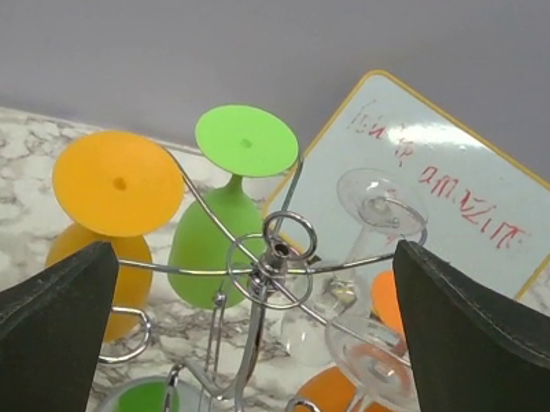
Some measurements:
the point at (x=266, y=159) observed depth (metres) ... 0.376
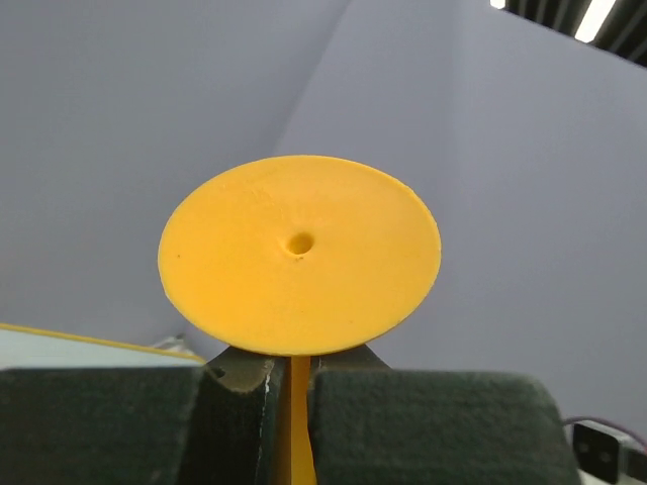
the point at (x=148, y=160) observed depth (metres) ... 0.612
